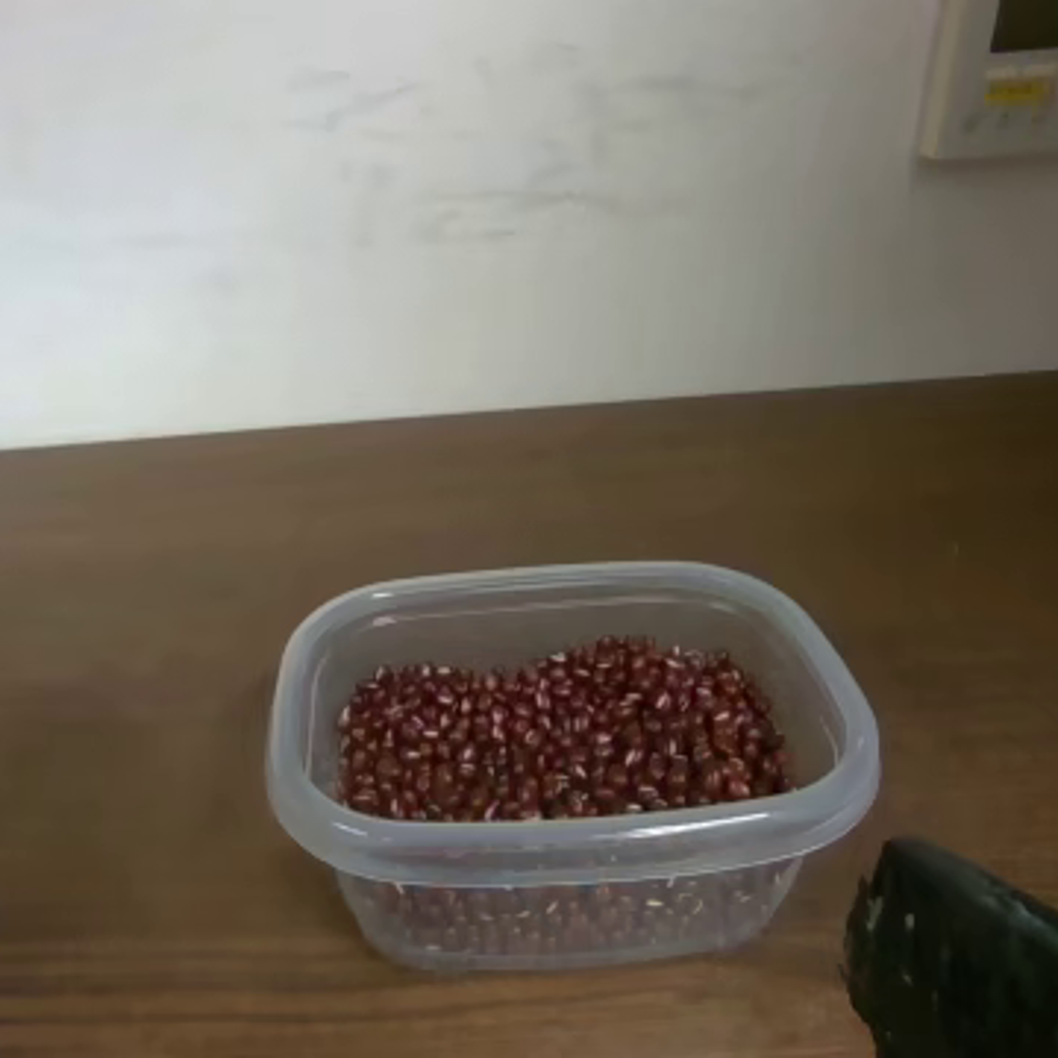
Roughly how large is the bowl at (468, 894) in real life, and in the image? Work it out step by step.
True span ≈ 15.6 cm
Edge pixels: (268, 785), (878, 747)
Apparent span = √((878 − 268)² + (785 − 747)²) = 611 px
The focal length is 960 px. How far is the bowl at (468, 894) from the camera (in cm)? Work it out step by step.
Depth = focal length × true span / apparent span = 960 × 15.6 / 611 = 24.5 cm
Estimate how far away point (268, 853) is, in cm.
31.8
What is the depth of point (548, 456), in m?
0.567
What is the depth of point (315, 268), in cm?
58.0
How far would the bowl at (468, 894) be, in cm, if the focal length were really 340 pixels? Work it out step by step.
Depth = focal length × true span / apparent span = 340 × 15.6 / 611 = 8.7 cm
